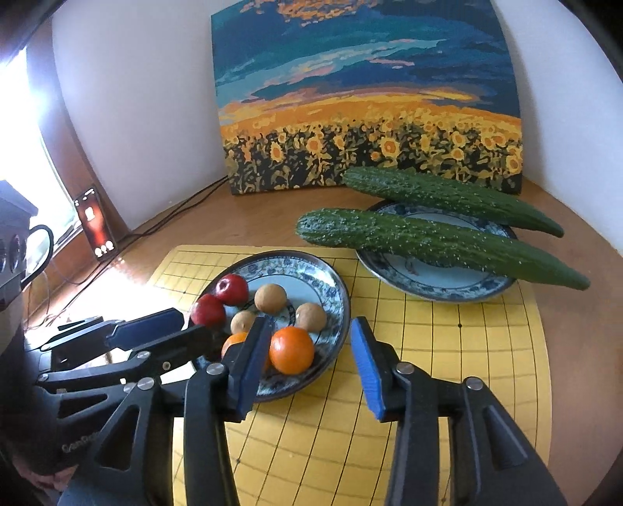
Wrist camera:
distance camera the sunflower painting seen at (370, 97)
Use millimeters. 269 mm
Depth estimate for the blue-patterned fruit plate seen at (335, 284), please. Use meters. 0.200 m
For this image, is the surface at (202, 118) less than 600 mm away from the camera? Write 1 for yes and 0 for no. 1
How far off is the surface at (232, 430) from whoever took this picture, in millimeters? 137 mm
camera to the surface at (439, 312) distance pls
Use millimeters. 172 mm
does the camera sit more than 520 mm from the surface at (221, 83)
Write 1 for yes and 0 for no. 0
